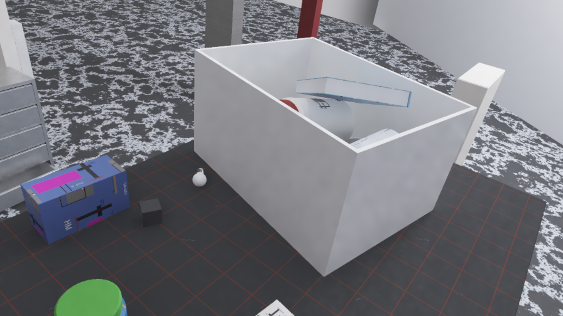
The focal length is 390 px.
> If you measured straight from the book near (354, 91) to the box near (76, 197) with a ruler, what would you get? (Unit: inches) Round it. Leave out the unit.
17
> Is the gap between the camera and the box near (76, 197) smaller than 10 inches?
No
> The bulb near (199, 178) is it farther from camera than the book near (354, 91)?
Yes
> Checking: how far is the surface at (556, 250) from my camera right now? (Unit: inches) Round it. Leave out the unit.
68
